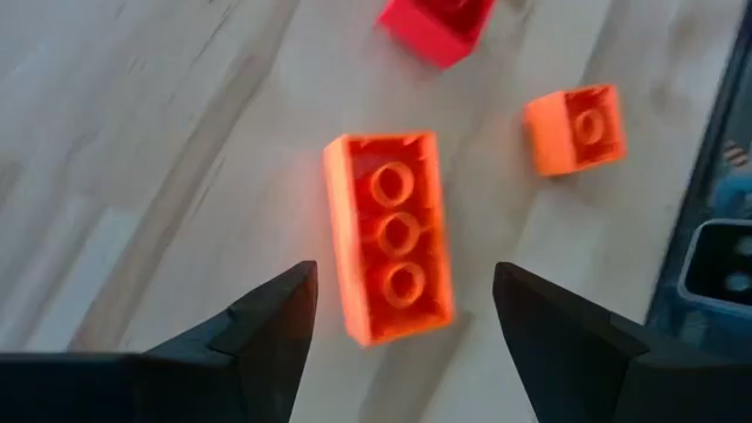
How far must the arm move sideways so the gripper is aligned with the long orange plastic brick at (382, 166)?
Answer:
left 0.9 centimetres
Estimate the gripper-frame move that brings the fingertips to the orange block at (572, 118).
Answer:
right 6.2 centimetres / up 4.1 centimetres / forward 4.9 centimetres
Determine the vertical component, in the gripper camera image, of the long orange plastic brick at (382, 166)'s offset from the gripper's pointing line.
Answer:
up 3.0 centimetres
